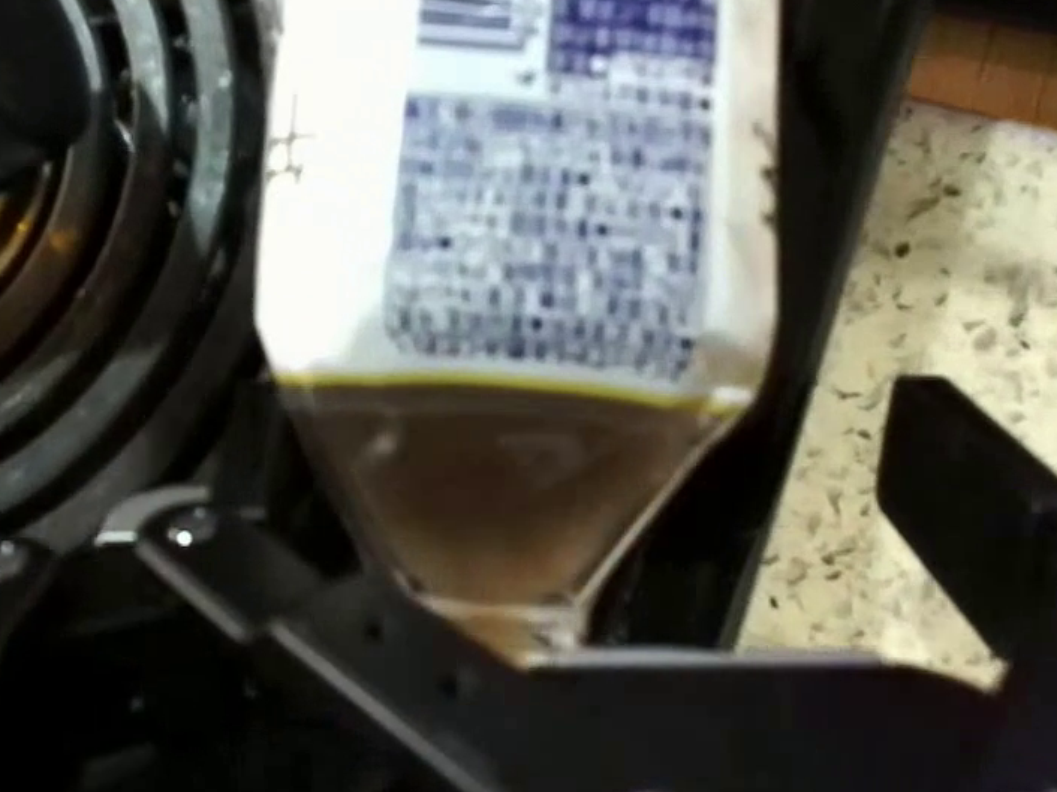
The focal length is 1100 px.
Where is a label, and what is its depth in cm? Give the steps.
Position in the image: (521, 240)
Opposite edges: (276, 76), (774, 87)
Span in the image = sqrt((774 - 276)^2 + (87 - 76)^2) = 498 px
Actual span: about 5.5 cm
Depth = focal length * actual span / span in the image = 1100 * 5.5 / 498 = 12.1 cm
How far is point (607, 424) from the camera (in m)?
0.116
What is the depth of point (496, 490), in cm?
12.2
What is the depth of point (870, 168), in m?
0.160
